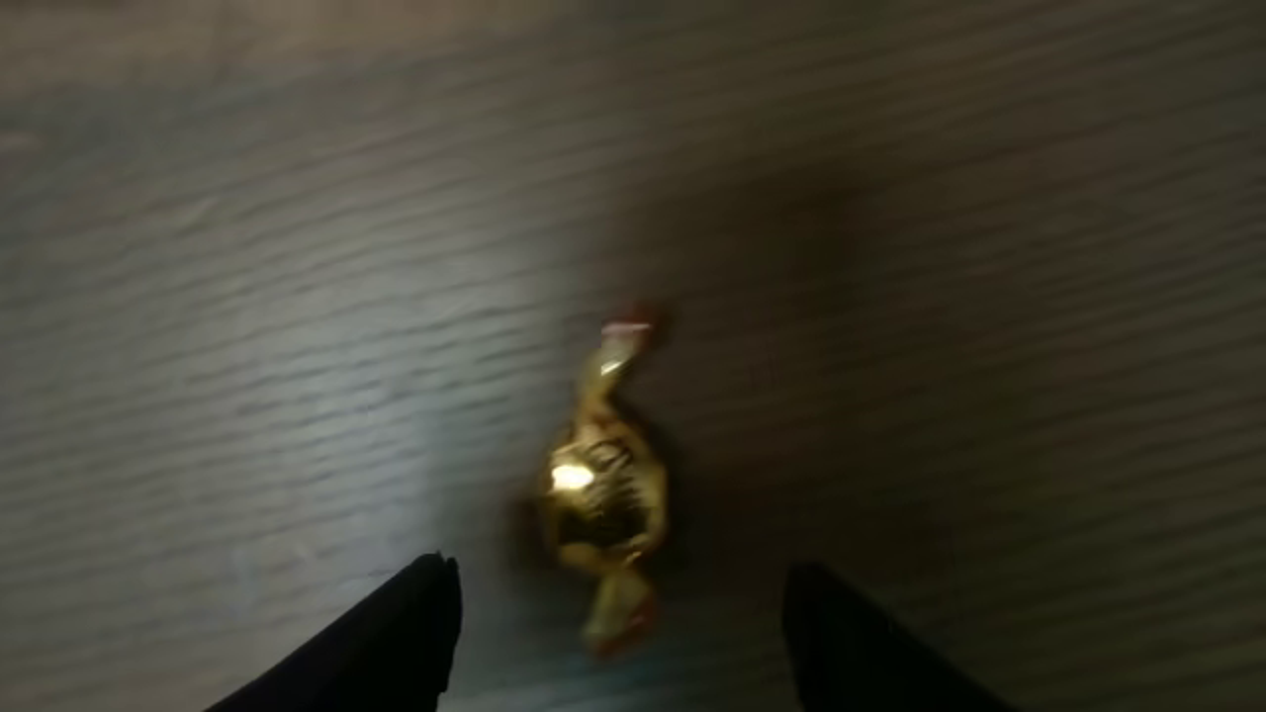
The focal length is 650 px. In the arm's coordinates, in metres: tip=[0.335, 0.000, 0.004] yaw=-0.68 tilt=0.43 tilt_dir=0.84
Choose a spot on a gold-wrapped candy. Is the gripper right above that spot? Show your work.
Gold-wrapped candy: pixel (604, 493)
Spot straight below the gripper: (630, 546)
Error right in the image ≈ -0.005 m
Error up in the image ≈ 0.009 m
Image right, in the arm's axes = (cos(yaw), sin(yaw)) = (cos(-0.68), sin(-0.68)) = (0.778, -0.629)
Image up, in the arm's axes = (-sin(yaw), cos(yaw)) = (0.629, 0.778)
Move = error right · image right + error up · image up = -0.005 · (0.778, -0.629) + 0.009 · (0.629, 0.778) = (0.002, 0.010) m
Target = tip + move = (0.335, 0.000) + (0.002, 0.010) = (0.337, 0.010) m
Length of the move = √(0.002² + 0.010²) = 0.010 m
Lined up (within 0.02 m)? 0.010 < 0.02, so yes
